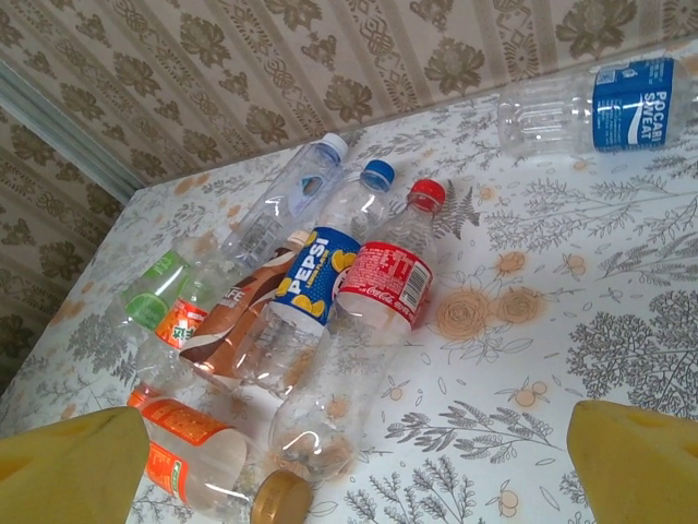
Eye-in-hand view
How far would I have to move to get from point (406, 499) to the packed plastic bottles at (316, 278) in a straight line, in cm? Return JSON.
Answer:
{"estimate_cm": 17}
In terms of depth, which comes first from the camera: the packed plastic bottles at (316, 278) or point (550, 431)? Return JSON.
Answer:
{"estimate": "point (550, 431)"}
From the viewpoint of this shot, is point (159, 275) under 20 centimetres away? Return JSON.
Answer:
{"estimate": false}
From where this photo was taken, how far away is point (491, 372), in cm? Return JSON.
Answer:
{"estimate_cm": 29}
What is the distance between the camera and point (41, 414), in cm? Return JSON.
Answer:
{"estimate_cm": 51}
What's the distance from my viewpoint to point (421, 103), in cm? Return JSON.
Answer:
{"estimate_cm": 54}
